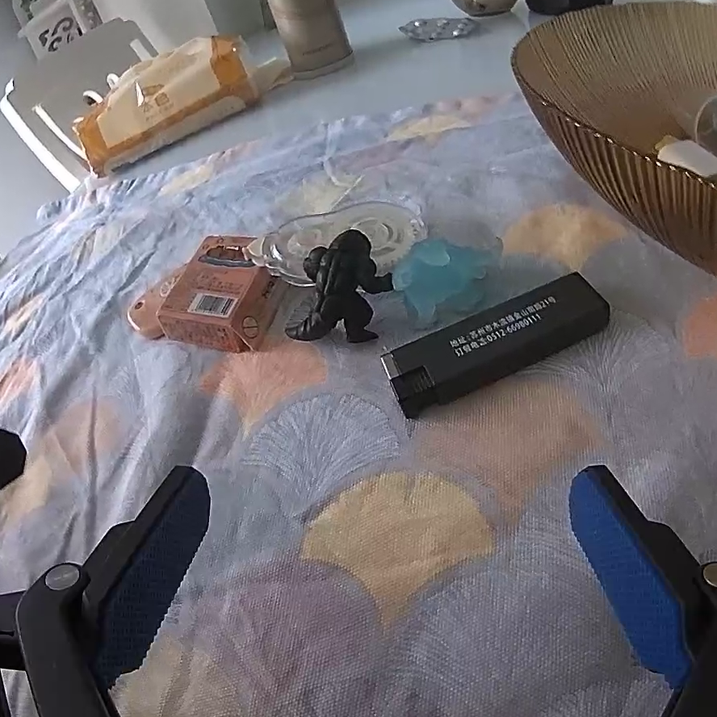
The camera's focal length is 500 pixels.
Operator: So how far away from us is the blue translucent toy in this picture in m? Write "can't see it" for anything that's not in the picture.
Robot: The camera sees the blue translucent toy at a depth of 0.172 m.
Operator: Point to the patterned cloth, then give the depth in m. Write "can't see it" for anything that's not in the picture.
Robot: [381, 572], 0.132 m
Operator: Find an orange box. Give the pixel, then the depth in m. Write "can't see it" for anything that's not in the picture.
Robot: [220, 309], 0.202 m
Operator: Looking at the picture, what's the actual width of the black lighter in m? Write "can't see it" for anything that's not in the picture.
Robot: Side to side, the width of the black lighter is about 0.025 m.
